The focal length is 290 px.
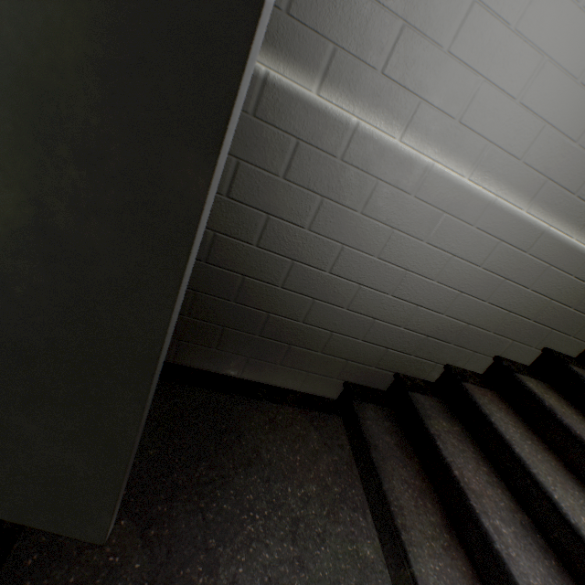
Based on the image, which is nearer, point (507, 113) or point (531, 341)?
point (507, 113)

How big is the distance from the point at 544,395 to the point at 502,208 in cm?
113

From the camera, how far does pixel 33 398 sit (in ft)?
2.20

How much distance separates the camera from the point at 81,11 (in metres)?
0.37

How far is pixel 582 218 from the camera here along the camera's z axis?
1548 millimetres

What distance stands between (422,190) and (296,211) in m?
0.60

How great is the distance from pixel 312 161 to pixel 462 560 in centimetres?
179

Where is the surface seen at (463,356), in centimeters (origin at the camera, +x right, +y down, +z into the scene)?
(115, 43, 196)

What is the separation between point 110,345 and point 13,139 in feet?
1.23

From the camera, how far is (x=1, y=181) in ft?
1.53

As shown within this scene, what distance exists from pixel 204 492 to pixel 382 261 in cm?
133

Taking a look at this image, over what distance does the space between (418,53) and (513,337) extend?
1.75 meters

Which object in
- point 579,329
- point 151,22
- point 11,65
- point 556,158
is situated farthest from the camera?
point 579,329

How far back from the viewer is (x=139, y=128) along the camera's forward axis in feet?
1.39

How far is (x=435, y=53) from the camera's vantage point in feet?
3.67

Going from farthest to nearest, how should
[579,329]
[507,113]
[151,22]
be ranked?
1. [579,329]
2. [507,113]
3. [151,22]

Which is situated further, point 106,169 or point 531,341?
point 531,341

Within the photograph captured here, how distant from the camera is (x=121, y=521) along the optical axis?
1014 millimetres

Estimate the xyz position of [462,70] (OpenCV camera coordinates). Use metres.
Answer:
(0.68, -0.88, 1.16)

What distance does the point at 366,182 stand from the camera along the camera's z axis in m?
1.33

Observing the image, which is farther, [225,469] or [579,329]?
[579,329]

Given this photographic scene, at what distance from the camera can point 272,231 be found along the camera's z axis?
1387 millimetres

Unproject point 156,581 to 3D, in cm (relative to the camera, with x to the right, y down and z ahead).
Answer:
(-43, 92, 93)
